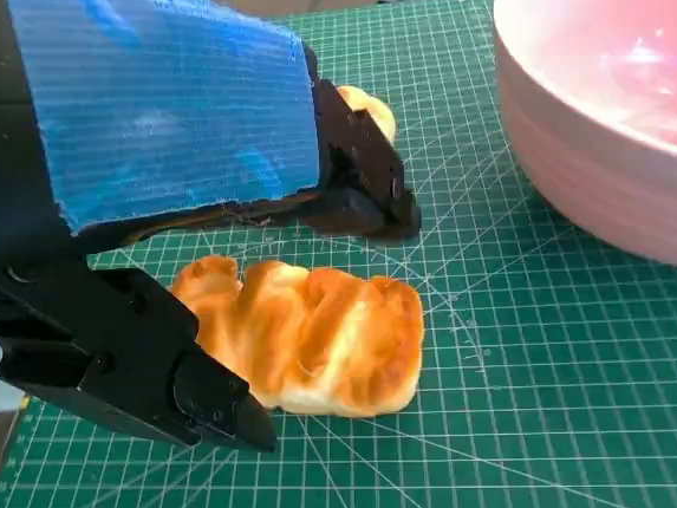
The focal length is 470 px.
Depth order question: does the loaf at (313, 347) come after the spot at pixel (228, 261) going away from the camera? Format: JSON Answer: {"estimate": false}
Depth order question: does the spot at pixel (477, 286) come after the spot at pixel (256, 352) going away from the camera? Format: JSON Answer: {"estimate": true}
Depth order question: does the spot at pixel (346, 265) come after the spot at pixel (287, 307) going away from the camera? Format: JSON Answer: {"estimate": true}
